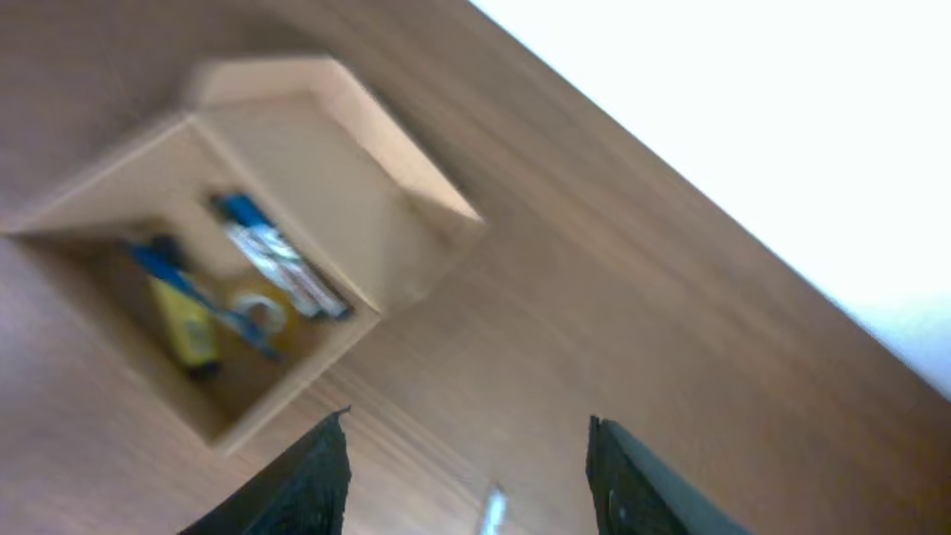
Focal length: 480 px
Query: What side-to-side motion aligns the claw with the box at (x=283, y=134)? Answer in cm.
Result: 14.9 cm to the left
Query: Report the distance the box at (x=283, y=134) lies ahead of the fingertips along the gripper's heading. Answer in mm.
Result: 311 mm
